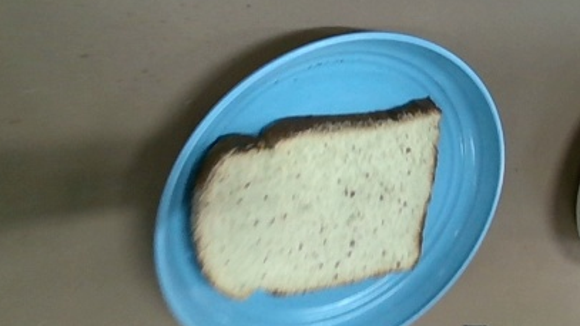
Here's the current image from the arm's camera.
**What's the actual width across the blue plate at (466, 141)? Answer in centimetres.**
19.6 centimetres

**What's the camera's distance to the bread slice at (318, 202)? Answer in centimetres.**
28.4 centimetres

